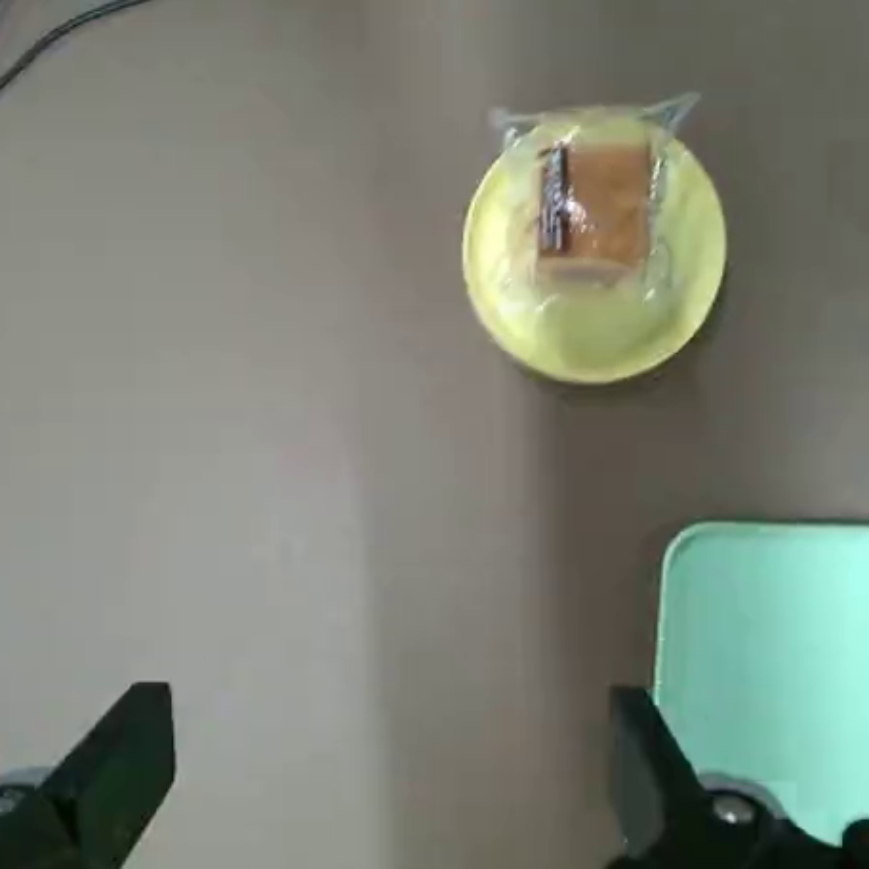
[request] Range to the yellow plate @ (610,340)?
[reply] About 54.0 cm
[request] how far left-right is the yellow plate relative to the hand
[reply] Right by 13.1 cm
